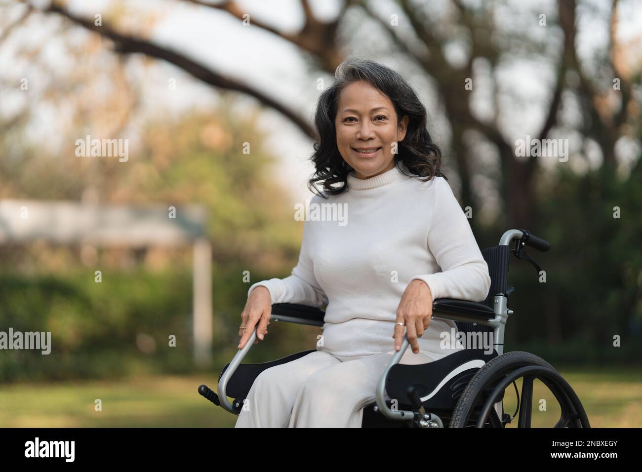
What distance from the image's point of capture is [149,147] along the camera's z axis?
68.2 feet

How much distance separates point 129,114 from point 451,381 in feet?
40.6

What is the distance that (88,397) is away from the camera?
8.53 metres

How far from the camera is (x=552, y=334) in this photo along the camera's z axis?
469 inches

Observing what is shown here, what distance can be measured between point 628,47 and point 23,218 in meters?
8.02

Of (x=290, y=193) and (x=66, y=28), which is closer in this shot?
(x=66, y=28)

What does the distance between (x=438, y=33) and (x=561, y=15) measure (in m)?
1.58

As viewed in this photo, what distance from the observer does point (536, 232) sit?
11961 mm

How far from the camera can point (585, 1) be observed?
36.1 feet

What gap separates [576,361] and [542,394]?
297 cm

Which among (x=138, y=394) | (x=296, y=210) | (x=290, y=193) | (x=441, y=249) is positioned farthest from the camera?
(x=290, y=193)

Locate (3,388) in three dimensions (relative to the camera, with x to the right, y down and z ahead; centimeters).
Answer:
(-347, 167, 948)

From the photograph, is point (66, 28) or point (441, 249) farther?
point (66, 28)

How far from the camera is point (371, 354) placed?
2549mm

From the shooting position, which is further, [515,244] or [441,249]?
[515,244]

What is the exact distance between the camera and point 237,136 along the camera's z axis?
110ft

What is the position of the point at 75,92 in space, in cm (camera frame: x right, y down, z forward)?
(-366, -214, 1294)

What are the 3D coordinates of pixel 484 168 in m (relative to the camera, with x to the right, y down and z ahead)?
(3.25, -1.35, 17.20)

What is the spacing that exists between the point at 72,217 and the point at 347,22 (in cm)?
444

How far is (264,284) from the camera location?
2.78m

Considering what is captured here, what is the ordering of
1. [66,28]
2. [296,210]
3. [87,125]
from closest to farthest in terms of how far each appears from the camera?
[296,210] → [66,28] → [87,125]

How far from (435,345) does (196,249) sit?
8.96 metres

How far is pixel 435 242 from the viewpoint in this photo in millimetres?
2549
